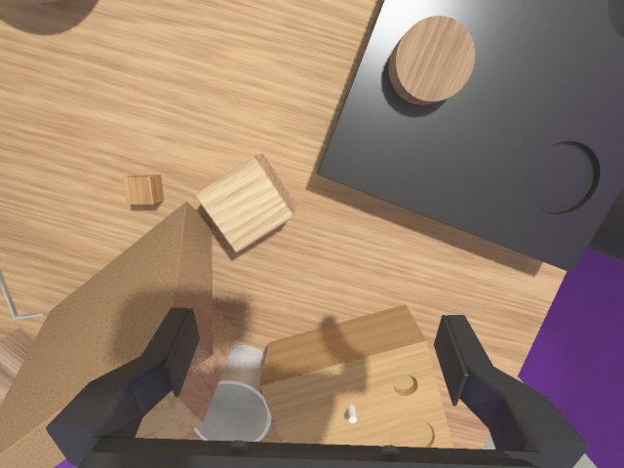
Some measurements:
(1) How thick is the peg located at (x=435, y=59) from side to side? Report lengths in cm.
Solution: 4.3 cm
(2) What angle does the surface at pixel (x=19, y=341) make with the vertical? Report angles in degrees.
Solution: 0°
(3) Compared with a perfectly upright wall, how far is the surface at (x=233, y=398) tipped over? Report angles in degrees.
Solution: 90°
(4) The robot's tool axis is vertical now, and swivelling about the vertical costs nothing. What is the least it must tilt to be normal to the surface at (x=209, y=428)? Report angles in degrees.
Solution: 90°
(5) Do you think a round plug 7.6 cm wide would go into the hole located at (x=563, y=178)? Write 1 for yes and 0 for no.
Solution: 0
